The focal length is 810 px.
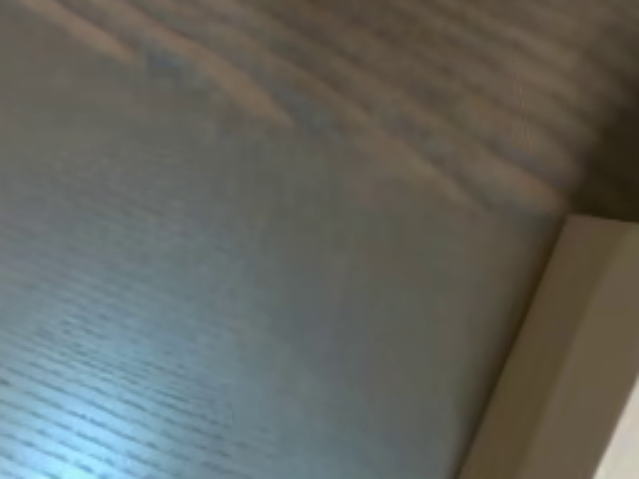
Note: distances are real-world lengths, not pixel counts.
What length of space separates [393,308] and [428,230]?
0.033 m

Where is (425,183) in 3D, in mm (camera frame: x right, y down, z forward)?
(41, -21, 310)

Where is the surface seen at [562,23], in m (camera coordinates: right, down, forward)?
(0.093, -0.082, 0.309)

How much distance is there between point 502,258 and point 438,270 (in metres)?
0.026

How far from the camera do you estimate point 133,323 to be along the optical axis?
1.000ft

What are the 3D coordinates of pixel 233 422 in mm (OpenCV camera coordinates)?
(-33, 71, 312)

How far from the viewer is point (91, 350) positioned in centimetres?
30.4

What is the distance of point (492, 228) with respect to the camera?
0.313 metres

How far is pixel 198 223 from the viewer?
11.95 inches

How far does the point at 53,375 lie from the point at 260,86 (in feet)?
0.433

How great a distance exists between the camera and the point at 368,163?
0.307 meters

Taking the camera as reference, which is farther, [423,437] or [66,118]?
[423,437]

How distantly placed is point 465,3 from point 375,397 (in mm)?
154

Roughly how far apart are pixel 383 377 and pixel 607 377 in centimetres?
10.2

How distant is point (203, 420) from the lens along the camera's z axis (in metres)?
0.310

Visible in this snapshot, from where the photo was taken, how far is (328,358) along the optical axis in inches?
12.30

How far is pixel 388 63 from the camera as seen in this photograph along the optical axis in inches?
11.99

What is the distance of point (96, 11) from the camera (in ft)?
0.965

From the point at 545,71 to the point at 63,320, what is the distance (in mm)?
204

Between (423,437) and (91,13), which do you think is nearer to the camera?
(91,13)
